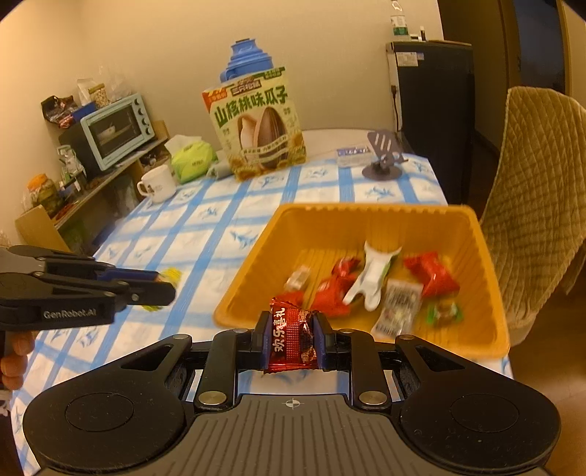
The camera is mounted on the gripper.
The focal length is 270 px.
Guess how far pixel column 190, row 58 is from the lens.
104.6 centimeters

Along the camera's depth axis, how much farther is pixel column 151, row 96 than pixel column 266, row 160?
56.0 centimeters

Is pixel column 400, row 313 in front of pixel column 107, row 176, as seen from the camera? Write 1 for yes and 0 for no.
1

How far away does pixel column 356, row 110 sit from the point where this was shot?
112.5 centimeters

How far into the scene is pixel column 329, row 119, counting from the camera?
118.1 centimeters

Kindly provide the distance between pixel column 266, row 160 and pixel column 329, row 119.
71.7 centimeters

